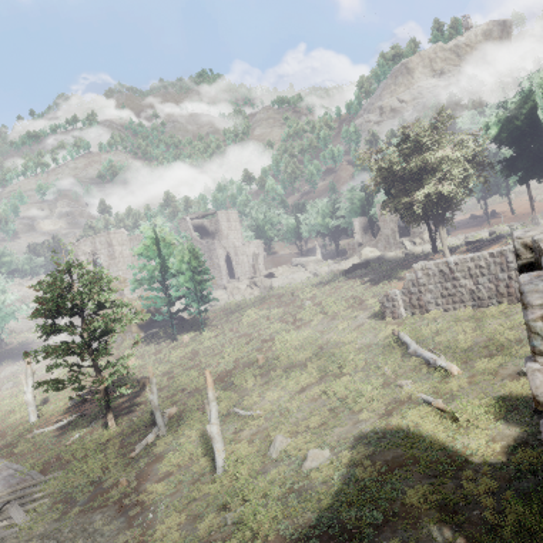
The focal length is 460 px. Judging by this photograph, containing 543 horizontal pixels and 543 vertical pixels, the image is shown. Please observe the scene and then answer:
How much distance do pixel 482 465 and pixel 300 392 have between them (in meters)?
11.4

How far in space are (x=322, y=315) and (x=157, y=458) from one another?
14558mm

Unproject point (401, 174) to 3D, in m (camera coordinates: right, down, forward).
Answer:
(9.27, -6.82, 31.12)

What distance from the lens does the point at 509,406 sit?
13269 millimetres

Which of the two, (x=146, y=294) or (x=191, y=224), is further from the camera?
(x=191, y=224)

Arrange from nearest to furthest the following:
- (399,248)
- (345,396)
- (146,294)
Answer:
(345,396) → (146,294) → (399,248)

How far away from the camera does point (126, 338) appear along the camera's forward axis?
1901 inches

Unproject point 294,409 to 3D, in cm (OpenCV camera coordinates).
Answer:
(110, 593, 1960)

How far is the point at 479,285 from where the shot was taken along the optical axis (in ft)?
73.0

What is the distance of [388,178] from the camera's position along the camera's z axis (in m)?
32.5

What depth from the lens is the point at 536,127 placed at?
29.0 meters

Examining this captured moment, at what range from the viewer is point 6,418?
3605cm

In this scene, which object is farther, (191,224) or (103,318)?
(191,224)

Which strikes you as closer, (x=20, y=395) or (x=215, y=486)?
(x=215, y=486)

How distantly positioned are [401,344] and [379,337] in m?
2.17

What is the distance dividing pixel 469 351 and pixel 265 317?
2099 centimetres

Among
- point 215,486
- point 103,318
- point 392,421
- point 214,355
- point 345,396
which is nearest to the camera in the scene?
point 392,421

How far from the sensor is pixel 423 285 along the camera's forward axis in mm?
24353

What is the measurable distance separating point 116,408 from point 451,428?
22523 mm

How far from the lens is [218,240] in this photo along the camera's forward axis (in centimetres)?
6499

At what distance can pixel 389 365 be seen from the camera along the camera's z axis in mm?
19769

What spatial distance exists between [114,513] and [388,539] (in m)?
11.6

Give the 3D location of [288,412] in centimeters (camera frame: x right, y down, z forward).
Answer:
(85, 600, 1947)
